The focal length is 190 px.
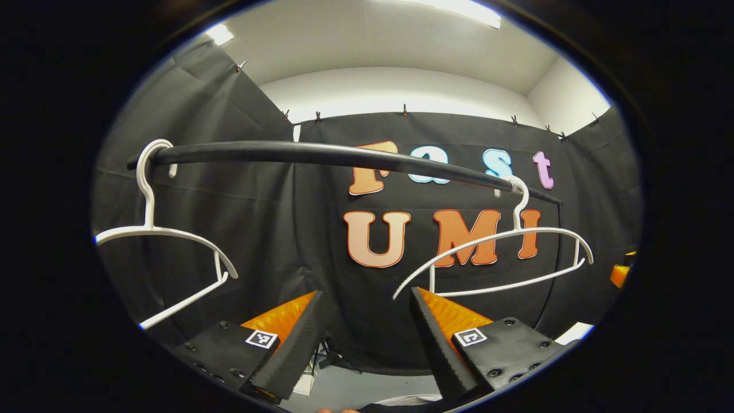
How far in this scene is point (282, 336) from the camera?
70 mm

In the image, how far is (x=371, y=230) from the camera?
992mm

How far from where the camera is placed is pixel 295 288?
92.0 centimetres

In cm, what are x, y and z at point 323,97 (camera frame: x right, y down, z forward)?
(-39.2, -115.7, 134.8)

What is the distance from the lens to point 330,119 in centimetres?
122.7

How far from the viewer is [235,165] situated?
60.4cm

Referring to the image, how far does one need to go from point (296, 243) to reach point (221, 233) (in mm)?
572

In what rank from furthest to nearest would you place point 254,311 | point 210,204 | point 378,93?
1. point 378,93
2. point 254,311
3. point 210,204

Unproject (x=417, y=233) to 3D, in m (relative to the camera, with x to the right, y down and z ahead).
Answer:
(0.266, 0.145, 0.924)

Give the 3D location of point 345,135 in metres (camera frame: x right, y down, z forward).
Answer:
(-0.146, -0.579, 1.162)

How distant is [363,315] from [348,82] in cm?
213.9

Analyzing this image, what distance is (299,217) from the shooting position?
1084mm

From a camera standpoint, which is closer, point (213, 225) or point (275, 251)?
point (213, 225)

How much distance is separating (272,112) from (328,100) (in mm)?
662

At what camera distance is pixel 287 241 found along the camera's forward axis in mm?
975

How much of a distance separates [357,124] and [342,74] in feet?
3.29

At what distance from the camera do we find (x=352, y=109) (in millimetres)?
1234

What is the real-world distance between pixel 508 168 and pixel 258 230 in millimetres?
1433

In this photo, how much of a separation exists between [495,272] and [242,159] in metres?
1.14

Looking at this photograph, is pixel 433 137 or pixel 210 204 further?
pixel 433 137

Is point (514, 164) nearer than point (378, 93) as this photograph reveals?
Yes

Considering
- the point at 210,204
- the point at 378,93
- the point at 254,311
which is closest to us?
the point at 210,204

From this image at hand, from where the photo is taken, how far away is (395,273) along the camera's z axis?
0.92m
